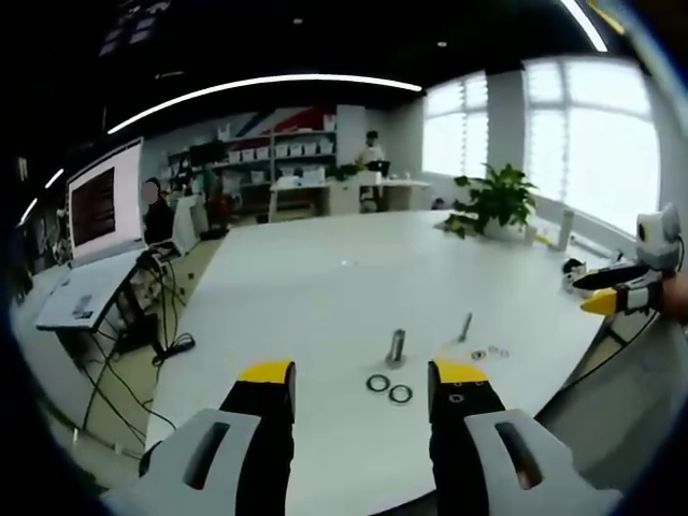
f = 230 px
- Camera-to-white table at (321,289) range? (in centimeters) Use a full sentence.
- The white table at (321,289) appears at a camera distance of 54.3 centimetres.
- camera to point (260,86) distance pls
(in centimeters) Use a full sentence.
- The picture puts point (260,86) at a depth of 368.4 centimetres.
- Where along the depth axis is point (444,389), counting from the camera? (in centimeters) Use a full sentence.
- The camera sees point (444,389) at a depth of 7.6 centimetres.
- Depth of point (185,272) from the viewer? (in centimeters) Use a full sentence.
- Point (185,272) lies at roughly 218.6 centimetres from the camera.
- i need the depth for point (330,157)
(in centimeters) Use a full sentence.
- The depth at point (330,157) is 496.7 centimetres.
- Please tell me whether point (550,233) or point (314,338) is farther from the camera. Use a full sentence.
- Looking at point (550,233) and point (314,338), the one further back is point (550,233).
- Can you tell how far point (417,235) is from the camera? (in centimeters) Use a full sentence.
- The depth at point (417,235) is 91.6 centimetres.
